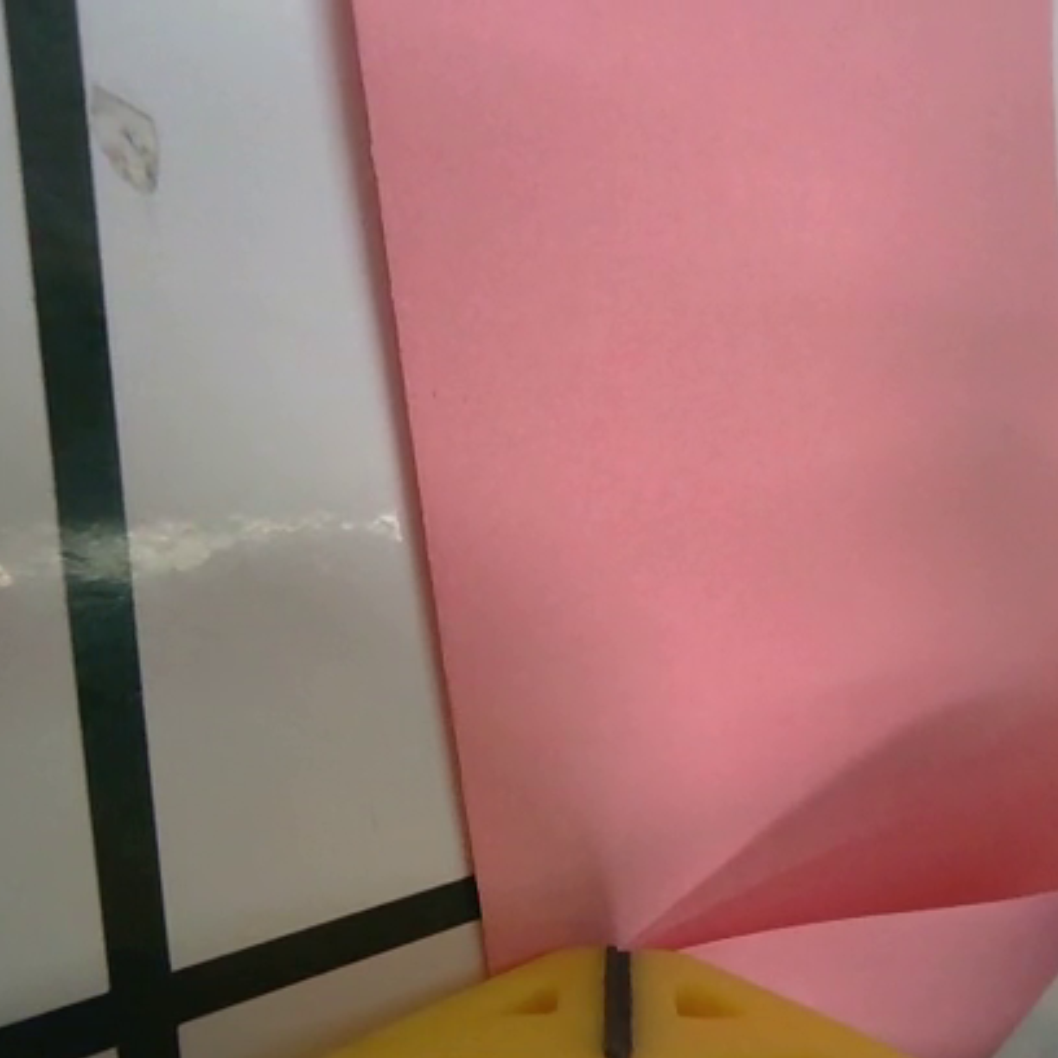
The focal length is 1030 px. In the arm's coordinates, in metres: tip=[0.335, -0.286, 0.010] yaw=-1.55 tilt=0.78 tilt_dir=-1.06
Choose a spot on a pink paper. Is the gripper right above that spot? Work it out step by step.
Pink paper: pixel (763, 468)
Where the gripper would land: (595, 989)
Offset right in the image ≈ 0.021 m
Offset up in the image ≈ 0.049 m
Image right, in the arm's axes = (cos(yaw), sin(yaw)) = (cos(-1.55), sin(-1.55)) = (0.021, -1.000)
Image up, in the arm's axes = (-sin(yaw), cos(yaw)) = (1.000, 0.021)
Move = offset right × image right + offset up × image up = 0.021 × (0.021, -1.000) + 0.049 × (1.000, 0.021) = (0.049, -0.020) m
Goal = tip + move = (0.335, -0.286) + (0.049, -0.020) = (0.384, -0.306) m
Length of the move = √(0.049² + (-0.020)²) = 0.053 m
Lined up (within 0.02 m)? 0.053 ≥ 0.02, so no
